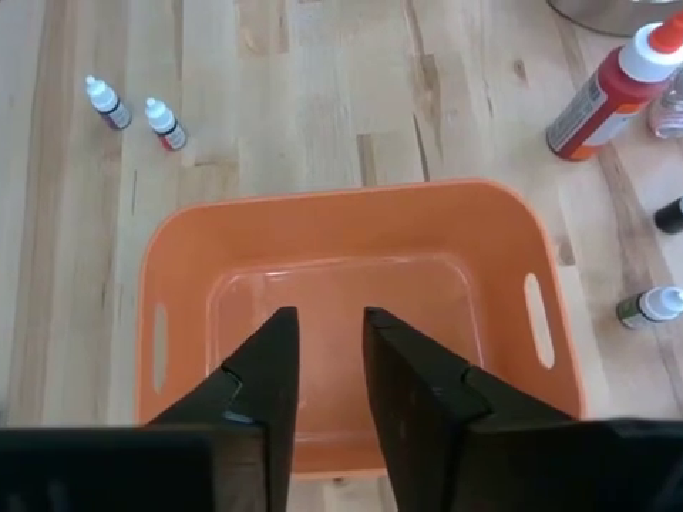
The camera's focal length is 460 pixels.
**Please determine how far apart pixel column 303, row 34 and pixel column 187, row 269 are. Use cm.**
22.1 cm

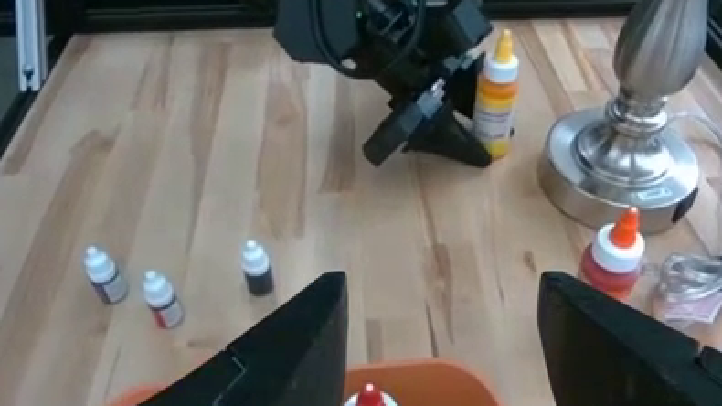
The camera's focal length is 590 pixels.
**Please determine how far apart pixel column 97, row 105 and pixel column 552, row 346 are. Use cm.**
59.2 cm

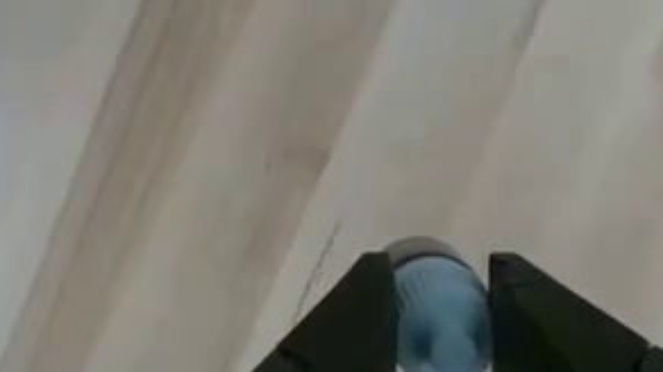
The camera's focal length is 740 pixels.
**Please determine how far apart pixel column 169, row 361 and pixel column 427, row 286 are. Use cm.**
16.8 cm

